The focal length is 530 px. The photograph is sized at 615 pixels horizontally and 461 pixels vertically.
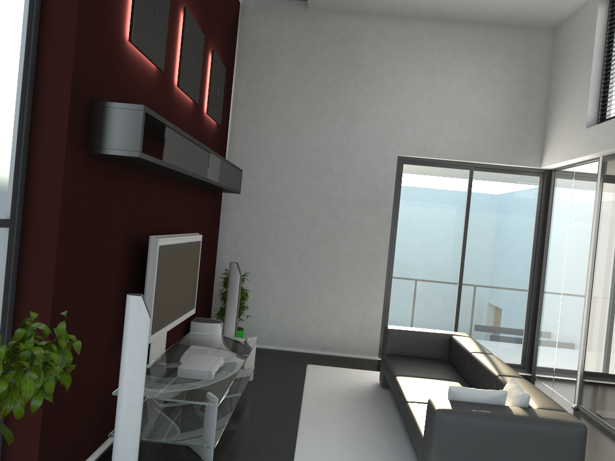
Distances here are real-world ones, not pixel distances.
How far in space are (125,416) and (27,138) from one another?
5.55ft

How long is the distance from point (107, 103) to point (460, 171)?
5098 millimetres

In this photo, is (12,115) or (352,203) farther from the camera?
(352,203)

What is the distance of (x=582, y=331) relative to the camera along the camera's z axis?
571cm

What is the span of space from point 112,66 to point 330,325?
4.62 metres

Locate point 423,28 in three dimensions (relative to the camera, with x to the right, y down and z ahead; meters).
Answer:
(1.51, -2.63, 6.94)

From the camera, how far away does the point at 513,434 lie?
10.3 ft

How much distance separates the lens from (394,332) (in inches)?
223

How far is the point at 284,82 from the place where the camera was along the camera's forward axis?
276 inches

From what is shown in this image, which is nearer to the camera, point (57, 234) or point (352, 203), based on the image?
point (57, 234)

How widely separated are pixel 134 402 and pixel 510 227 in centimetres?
546

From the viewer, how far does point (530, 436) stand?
10.3 ft

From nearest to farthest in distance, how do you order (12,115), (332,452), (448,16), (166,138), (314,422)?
(12,115), (166,138), (332,452), (314,422), (448,16)

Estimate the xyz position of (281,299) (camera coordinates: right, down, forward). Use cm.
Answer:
(-35, 91, 704)

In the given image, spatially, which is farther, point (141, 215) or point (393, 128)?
point (393, 128)

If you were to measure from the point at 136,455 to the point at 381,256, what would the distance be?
14.4ft

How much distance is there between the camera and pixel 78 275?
310 cm

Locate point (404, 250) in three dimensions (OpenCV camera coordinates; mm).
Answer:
(1289, 259, 7078)

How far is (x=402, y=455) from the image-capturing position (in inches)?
159

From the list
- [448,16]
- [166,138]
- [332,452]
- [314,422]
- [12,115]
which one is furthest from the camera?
[448,16]

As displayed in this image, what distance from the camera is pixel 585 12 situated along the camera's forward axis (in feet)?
19.8

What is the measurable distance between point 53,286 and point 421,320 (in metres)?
5.21

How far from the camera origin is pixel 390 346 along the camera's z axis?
567cm
